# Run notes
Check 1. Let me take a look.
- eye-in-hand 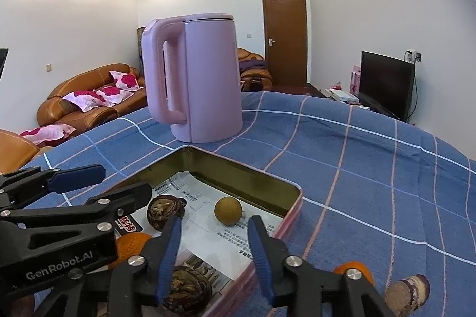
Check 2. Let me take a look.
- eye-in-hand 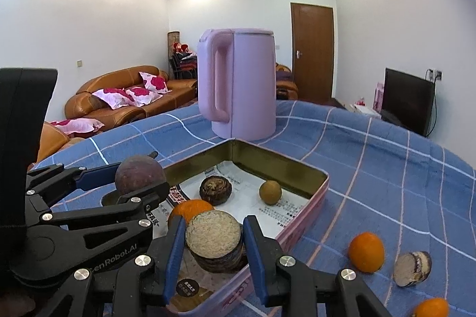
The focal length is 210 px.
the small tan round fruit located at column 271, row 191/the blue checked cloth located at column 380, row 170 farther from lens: blue checked cloth
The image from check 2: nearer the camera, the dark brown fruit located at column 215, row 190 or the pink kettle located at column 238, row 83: dark brown fruit
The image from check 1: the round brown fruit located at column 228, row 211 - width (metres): 0.03
